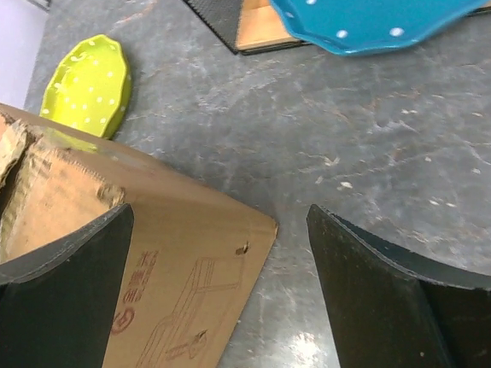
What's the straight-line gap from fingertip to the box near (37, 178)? 11.4 cm
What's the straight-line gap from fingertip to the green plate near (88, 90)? 43.4 cm
